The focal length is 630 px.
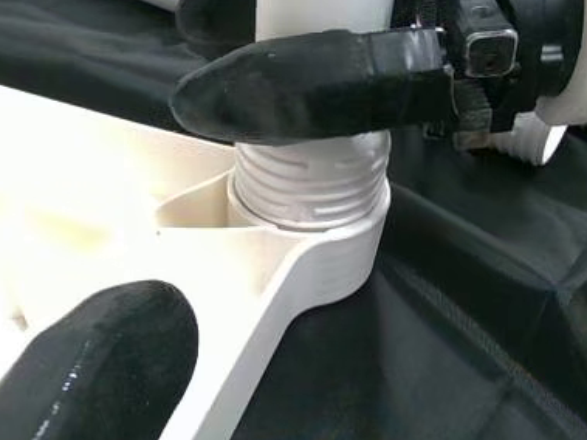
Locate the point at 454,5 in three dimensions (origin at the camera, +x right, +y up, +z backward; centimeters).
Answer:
(3.8, 5.1, -15.0)

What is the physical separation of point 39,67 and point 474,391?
28.5cm

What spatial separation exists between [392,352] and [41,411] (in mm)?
166

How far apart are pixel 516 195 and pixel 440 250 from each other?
0.214 feet

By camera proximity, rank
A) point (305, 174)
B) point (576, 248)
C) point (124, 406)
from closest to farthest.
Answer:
1. point (124, 406)
2. point (305, 174)
3. point (576, 248)

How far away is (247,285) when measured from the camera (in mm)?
212

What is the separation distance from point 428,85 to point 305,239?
2.94 inches

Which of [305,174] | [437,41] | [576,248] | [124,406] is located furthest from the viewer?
[576,248]

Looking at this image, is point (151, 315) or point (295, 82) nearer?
point (151, 315)

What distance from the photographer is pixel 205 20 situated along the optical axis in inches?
8.67

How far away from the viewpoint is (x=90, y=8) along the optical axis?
41.4 cm

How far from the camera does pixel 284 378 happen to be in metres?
0.204

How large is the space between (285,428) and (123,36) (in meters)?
0.269

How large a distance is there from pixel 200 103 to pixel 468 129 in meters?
0.070

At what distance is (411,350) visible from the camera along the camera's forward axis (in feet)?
0.708

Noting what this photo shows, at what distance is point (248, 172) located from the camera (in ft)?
0.690

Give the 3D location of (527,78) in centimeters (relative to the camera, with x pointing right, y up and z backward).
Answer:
(5.9, 3.6, -15.8)

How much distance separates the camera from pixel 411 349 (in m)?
0.217

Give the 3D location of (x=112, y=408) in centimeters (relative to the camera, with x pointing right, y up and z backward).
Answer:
(-2.0, -2.1, -7.1)

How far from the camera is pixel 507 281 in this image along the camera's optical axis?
0.248 m

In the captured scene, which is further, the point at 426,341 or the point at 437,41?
the point at 426,341

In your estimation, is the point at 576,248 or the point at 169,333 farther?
the point at 576,248

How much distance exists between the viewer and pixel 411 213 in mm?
271
